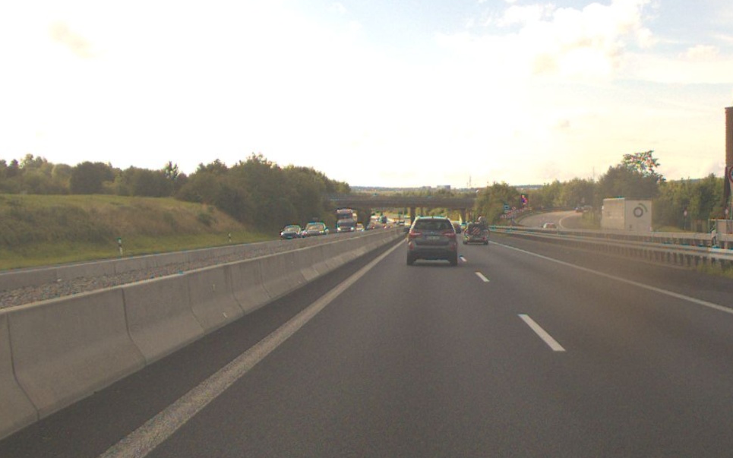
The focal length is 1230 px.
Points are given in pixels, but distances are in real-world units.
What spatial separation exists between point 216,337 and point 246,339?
1.38 ft

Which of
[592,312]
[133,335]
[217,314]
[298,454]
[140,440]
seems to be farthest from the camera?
[592,312]

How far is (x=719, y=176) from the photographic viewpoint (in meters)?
45.4

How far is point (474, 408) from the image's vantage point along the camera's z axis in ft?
33.4

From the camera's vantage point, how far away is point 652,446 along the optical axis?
8.40 metres

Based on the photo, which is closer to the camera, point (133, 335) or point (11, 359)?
point (11, 359)

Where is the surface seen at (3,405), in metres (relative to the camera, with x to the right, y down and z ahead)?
(-2.55, 1.18, 8.91)

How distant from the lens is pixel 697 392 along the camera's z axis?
435 inches

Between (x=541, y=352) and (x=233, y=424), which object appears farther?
(x=541, y=352)

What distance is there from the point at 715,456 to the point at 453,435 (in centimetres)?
191

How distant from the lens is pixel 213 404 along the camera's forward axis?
1051 centimetres

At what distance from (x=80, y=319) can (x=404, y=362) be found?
375cm

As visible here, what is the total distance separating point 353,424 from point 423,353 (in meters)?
5.27

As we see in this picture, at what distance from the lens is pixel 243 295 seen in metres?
20.6

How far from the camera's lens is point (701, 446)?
8.33 metres

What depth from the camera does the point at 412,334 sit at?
55.7 feet

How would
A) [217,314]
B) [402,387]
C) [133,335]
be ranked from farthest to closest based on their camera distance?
[217,314] → [133,335] → [402,387]

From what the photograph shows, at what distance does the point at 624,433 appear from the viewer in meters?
8.85

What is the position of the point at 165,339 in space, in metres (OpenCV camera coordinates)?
(-2.27, 1.20, 14.24)

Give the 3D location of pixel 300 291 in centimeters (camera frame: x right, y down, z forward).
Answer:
(-142, 129, 2686)

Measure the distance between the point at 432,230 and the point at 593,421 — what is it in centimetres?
3333

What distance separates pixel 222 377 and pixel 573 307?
11.2 meters

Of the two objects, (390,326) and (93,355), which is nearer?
(93,355)
